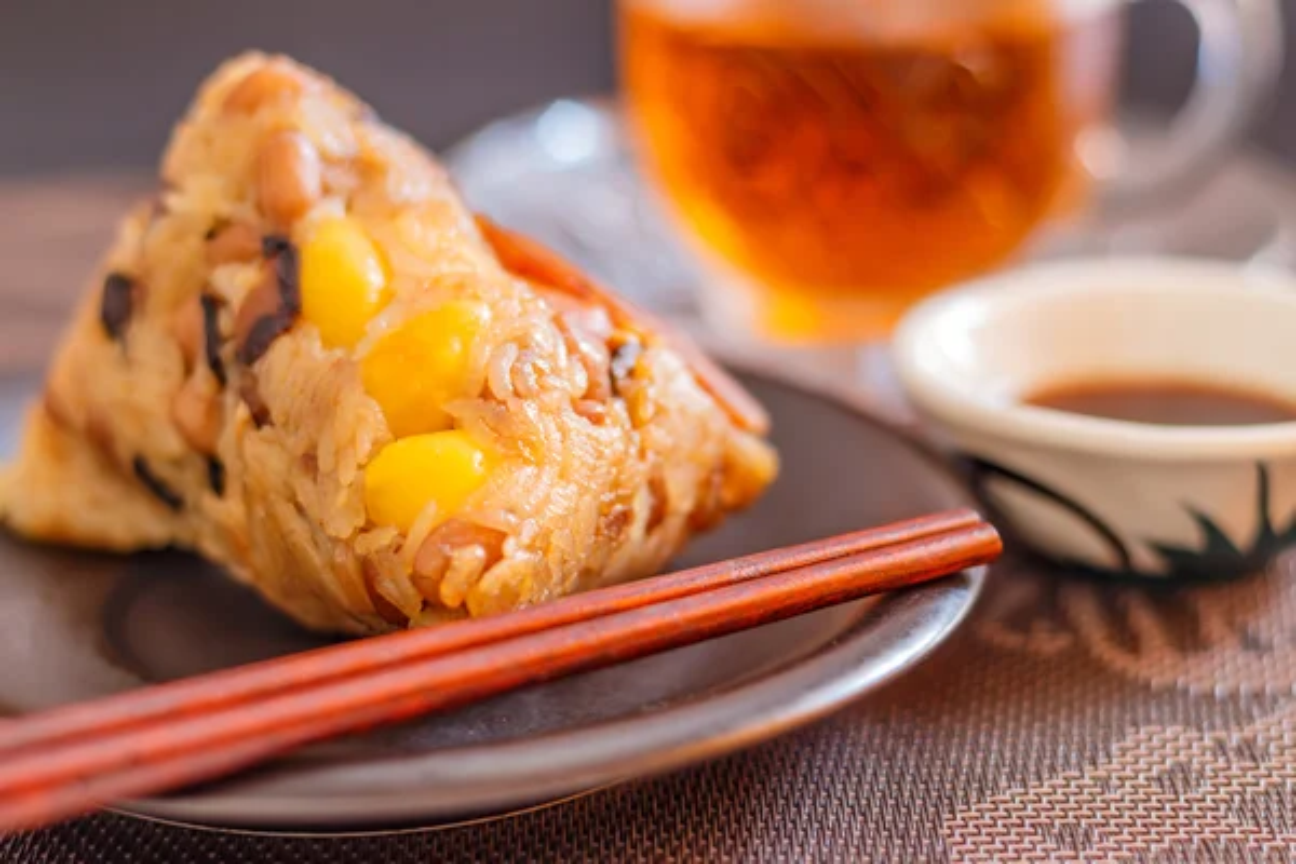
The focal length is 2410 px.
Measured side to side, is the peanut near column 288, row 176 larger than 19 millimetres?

No

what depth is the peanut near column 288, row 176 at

Approx. 31.8 centimetres

